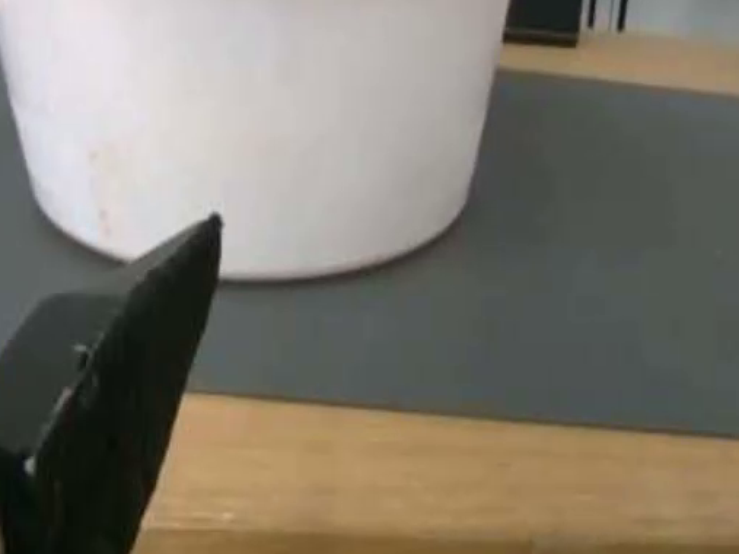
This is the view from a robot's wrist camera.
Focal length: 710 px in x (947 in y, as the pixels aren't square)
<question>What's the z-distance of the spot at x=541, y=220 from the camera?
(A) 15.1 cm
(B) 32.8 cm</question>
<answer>B</answer>
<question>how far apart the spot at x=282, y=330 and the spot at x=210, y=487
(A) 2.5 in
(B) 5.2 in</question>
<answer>A</answer>
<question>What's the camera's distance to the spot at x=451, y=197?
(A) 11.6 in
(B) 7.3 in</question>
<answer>A</answer>
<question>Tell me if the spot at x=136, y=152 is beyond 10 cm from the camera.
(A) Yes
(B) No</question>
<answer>A</answer>
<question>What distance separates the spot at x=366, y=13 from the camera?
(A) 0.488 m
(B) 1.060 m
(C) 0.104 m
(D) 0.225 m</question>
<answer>D</answer>
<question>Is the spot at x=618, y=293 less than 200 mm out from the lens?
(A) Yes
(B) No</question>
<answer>B</answer>
